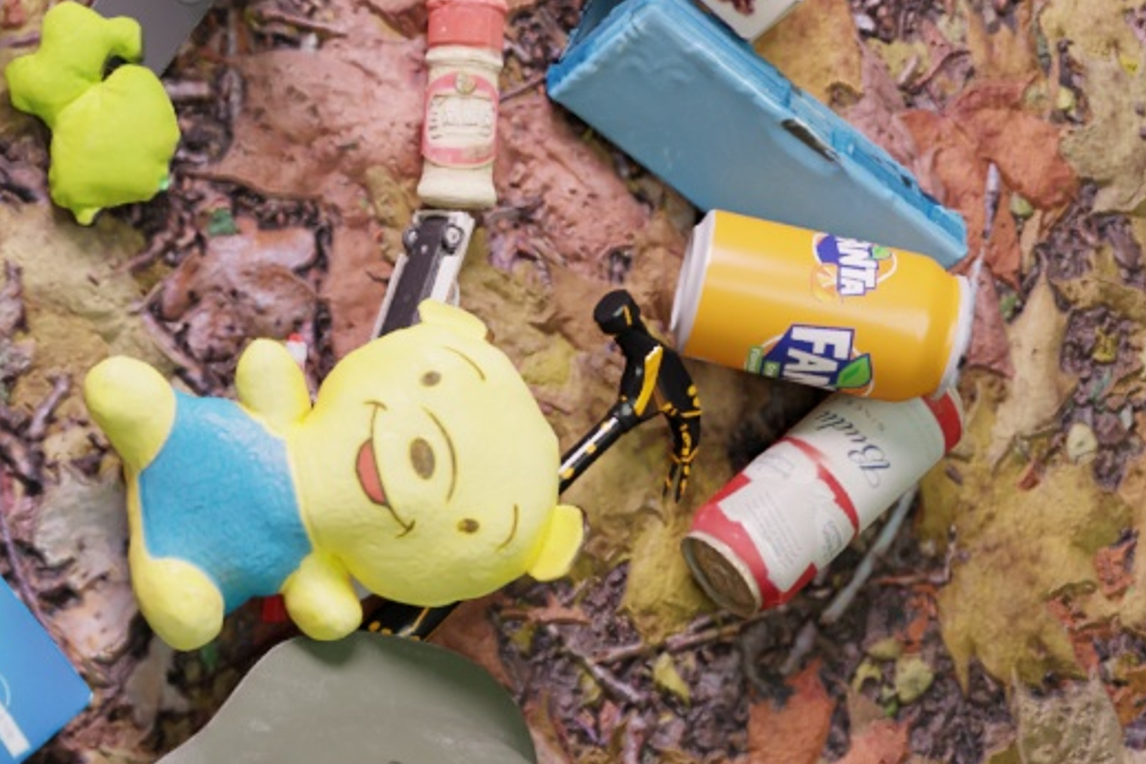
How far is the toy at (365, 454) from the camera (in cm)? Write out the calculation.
Opposite edges: (128, 521), (560, 448)
Actual size across the view: about 20.6 cm
Apparent size = sqrt((560 - 128)^2 + (521 - 448)^2) = 438 px
Focal length: about 2030 px
Distance from the camera = focal length * actual size / apparent size = 2030 * 20.6 / 438 = 95.5 cm
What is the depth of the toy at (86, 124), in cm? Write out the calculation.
Opposite edges: (59, 2), (140, 202)
Actual size across the view: about 10.2 cm
Apparent size = sqrt((140 - 59)^2 + (202 - 2)^2) = 216 px
Distance from the camera = focal length * actual size / apparent size = 2030 * 10.2 / 216 = 95.9 cm
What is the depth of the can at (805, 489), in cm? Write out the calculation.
Opposite edges: (719, 607), (955, 389)
Actual size across the view: about 17.4 cm
Apparent size = sqrt((955 - 719)^2 + (607 - 389)^2) = 321 px
Distance from the camera = focal length * actual size / apparent size = 2030 * 17.4 / 321 = 110.0 cm
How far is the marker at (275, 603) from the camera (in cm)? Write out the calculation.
Opposite edges: (296, 332), (273, 627)
Actual size across the view: about 14.6 cm
Apparent size = sqrt((296 - 273)^2 + (627 - 332)^2) = 296 px
Distance from the camera = focal length * actual size / apparent size = 2030 * 14.6 / 296 = 100.1 cm
